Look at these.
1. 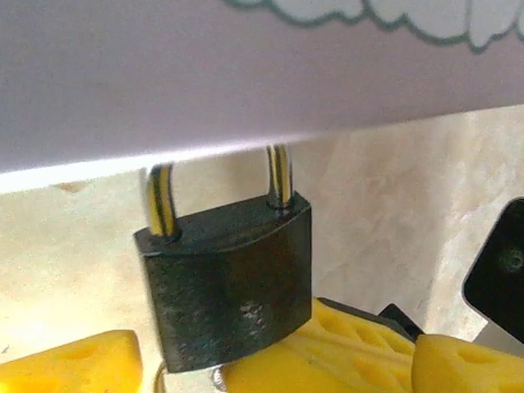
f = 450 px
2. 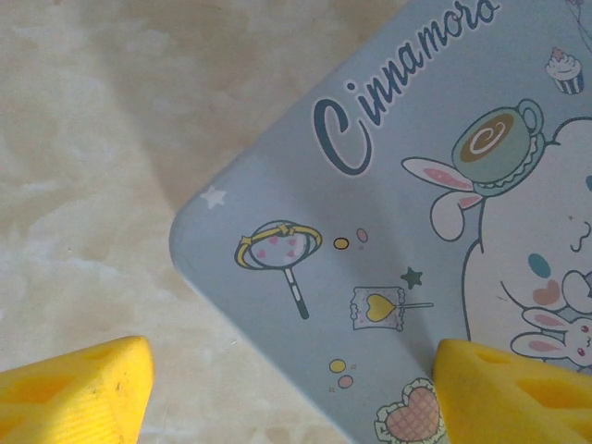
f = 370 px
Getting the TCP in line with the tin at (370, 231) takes 2.1 cm to the right and 2.6 cm up.
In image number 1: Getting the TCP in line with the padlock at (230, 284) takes 0.9 cm to the left and 2.0 cm up.
